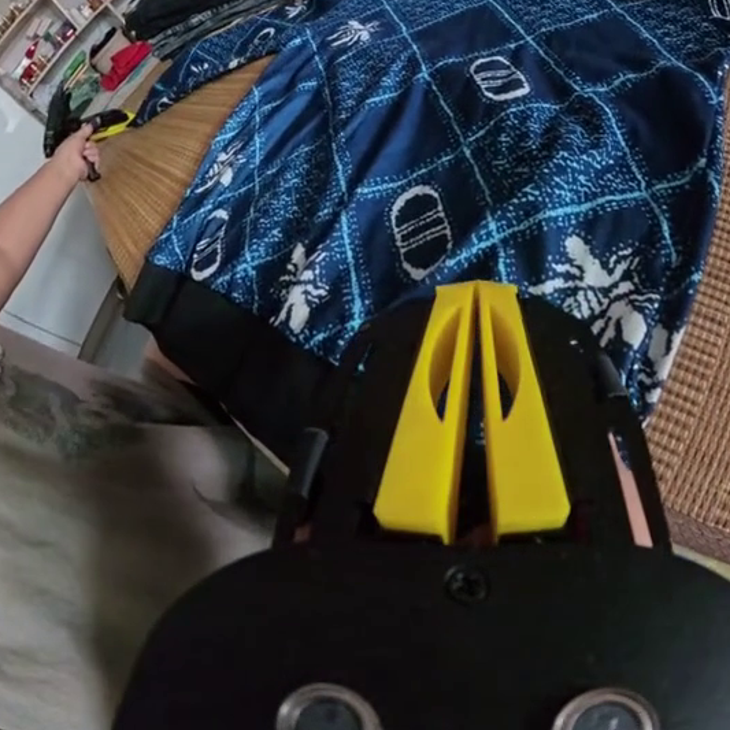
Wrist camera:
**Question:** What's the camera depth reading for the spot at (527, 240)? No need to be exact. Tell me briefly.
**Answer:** Approximately 27 cm.

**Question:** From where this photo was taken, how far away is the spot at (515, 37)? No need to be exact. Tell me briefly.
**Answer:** Somewhere near 35 cm.

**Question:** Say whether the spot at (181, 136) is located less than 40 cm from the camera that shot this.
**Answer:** no

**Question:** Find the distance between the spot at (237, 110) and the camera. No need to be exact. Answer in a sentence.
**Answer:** The spot at (237, 110) sits about 55 cm away.

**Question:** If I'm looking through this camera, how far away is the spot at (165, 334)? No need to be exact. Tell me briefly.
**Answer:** Somewhere near 50 cm.

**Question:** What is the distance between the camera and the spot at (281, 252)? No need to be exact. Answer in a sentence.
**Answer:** It's 43 cm away.

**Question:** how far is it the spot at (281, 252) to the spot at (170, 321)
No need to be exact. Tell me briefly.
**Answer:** Roughly 19 cm.

